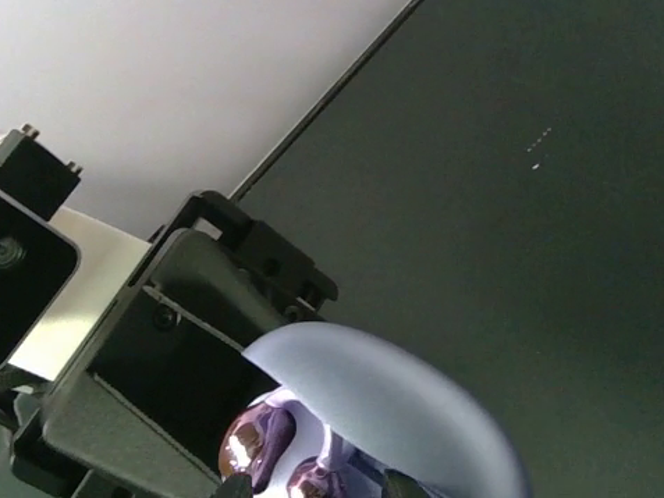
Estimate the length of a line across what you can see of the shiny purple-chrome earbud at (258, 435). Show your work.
Actual span ~ 1.2 cm
Edges: (235, 423), (285, 450)
Span in pixels = sqrt((285 - 235)**2 + (450 - 423)**2) = 57 px
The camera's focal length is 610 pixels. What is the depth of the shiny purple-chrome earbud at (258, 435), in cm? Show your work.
Distance = focal length * actual span / span in pixels = 610 * 1.2 / 57 = 12.8 cm
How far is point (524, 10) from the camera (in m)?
0.662
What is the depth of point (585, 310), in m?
0.463
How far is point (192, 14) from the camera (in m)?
0.676
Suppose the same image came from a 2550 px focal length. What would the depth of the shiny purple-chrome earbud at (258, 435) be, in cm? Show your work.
Distance = focal length * actual span / span in pixels = 2550 * 1.2 / 57 = 53.7 cm
